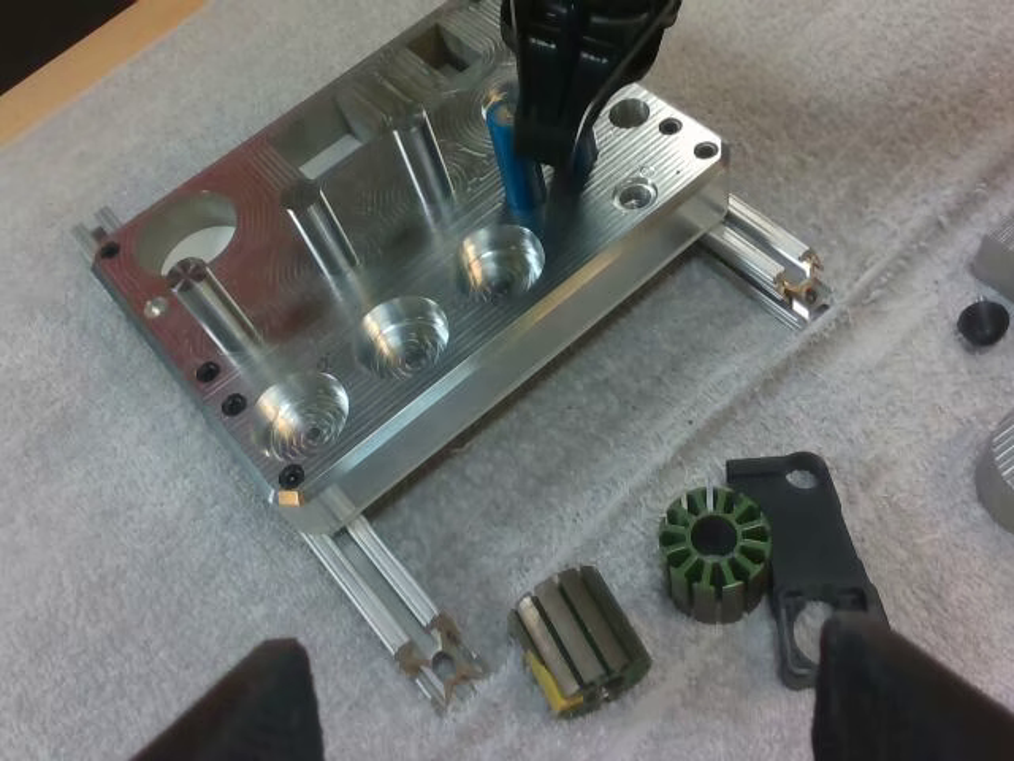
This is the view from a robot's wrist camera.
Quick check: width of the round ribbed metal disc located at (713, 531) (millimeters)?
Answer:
36 mm, roughly.
